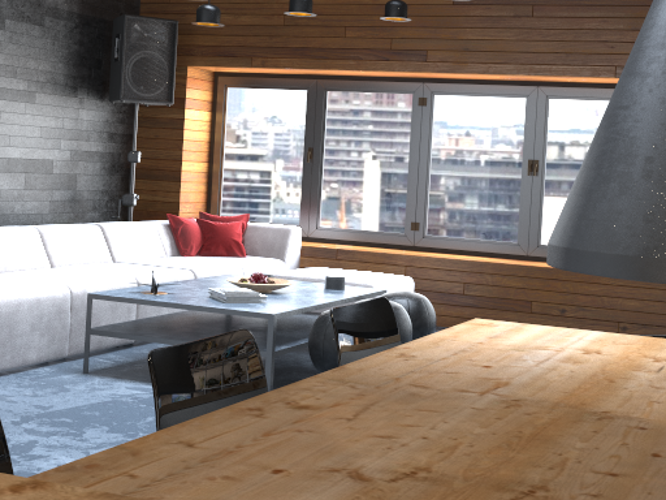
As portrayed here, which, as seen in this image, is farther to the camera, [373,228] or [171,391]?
[373,228]

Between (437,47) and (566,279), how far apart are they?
2.04 metres

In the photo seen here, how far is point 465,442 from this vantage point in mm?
2061

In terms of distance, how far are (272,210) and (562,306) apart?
2.77 m

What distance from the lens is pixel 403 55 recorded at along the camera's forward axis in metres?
8.96

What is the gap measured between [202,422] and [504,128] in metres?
7.33

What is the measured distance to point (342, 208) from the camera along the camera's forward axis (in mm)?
9743

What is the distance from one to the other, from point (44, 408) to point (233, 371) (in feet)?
10.4

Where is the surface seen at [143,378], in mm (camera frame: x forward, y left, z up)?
(6278, 1008, -680)

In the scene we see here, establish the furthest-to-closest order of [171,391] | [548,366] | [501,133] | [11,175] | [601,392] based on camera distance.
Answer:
[501,133]
[11,175]
[548,366]
[601,392]
[171,391]

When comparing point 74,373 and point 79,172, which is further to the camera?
point 79,172

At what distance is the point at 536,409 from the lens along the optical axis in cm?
238

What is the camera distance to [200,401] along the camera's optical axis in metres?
2.38

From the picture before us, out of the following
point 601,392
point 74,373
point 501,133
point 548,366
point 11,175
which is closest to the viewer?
point 601,392

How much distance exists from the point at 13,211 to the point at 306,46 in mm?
2618

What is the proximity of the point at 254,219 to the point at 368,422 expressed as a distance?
7961 mm

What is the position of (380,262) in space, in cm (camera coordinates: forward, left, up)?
(912, -38, -10)

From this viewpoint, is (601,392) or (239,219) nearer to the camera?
(601,392)

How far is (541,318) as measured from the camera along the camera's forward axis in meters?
8.63

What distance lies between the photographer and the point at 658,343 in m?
3.45

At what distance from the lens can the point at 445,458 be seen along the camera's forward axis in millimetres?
1935

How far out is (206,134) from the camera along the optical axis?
10.1 m

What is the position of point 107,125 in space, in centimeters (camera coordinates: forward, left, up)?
(962, 187, 103)
